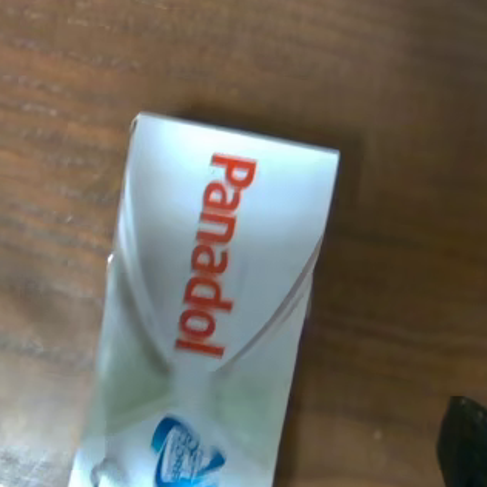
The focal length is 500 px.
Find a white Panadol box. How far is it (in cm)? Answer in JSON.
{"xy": [227, 190], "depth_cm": 11.7}
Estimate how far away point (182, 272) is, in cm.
11.6
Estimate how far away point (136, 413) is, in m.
0.115
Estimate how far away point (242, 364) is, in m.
0.115
